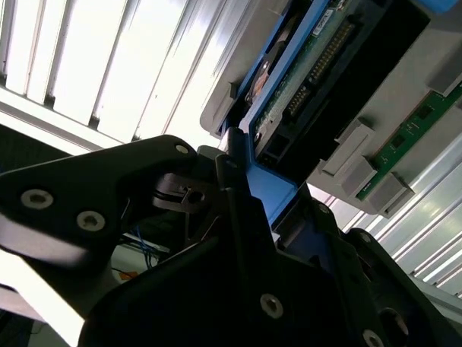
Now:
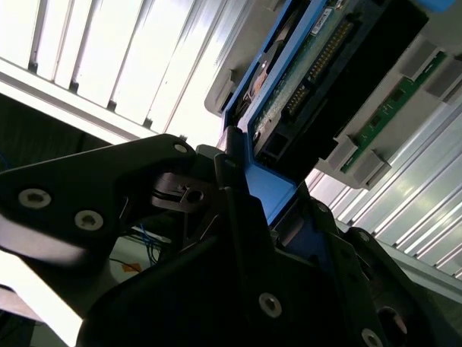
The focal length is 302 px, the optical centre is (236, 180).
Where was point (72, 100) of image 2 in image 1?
[48, 116]
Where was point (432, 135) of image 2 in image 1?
[461, 154]
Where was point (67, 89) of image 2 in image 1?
[41, 104]
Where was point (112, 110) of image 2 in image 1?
[95, 128]
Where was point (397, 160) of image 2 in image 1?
[421, 180]
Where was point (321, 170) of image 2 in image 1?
[333, 194]
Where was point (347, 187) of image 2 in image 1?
[362, 212]
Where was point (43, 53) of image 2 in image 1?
[13, 63]
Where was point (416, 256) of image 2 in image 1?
[435, 284]
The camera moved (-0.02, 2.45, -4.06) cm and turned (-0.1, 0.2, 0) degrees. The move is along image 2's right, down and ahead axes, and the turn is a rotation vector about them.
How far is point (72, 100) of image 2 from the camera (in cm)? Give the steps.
In image 1: (48, 116)
Lens distortion: small
Corrected for the turn = (48, 116) rotated by (0.1, -0.2, 0) degrees = (46, 115)
Shift in x = 46 - 72 = -26 px
Pixels from centre = 46 - 236 = -190 px
Depth = (focal length × move right - pixels from centre × move ahead) / shift = (302 × (-0.02) - (-190) × (-4.06)) / (-26) = (-6.04 - 771.4) / (-26) = -777.44 / (-26) = 29.9 cm
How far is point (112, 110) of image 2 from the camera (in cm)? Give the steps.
In image 1: (95, 128)
Lens distortion: small
Corrected for the turn = (95, 128) rotated by (0.1, -0.2, 0) degrees = (94, 127)
Shift in x = 94 - 112 = -18 px
Pixels from centre = 94 - 236 = -142 px
Depth = (focal length × move right - pixels from centre × move ahead) / shift = (302 × (-0.02) - (-142) × (-4.06)) / (-18) = (-6.04 - 576.52) / (-18) = -582.56 / (-18) = 32.4 cm
